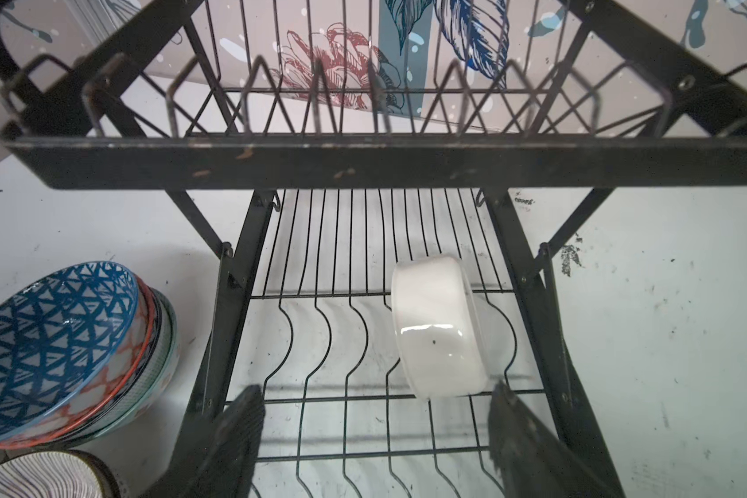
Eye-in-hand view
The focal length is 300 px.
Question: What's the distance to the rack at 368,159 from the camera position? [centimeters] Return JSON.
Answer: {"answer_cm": 9.8}

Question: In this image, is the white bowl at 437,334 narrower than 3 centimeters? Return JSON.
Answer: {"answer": false}

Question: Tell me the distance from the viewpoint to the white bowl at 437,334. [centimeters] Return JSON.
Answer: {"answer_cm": 20.4}

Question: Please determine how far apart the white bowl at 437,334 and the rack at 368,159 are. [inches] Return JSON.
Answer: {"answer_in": 5.7}

